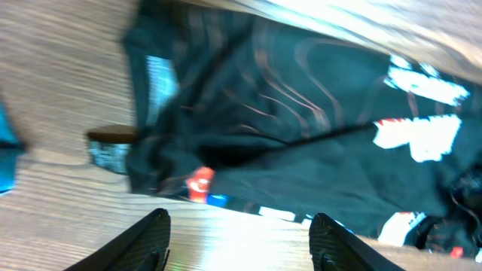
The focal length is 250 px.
Is the dark garment near (x=275, y=108) outside the sphere of radius 5.2 cm centered on the gripper fingertips? Answer in JSON.
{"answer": true}
Should the gripper move right or left so that it ends up farther from the white label near (x=266, y=211)? Answer in JSON.
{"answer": "left"}
In image coordinates, must the dark garment near (x=275, y=108) move up or down to reach the white label near (x=266, y=211)? Answer in JSON.
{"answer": "down"}
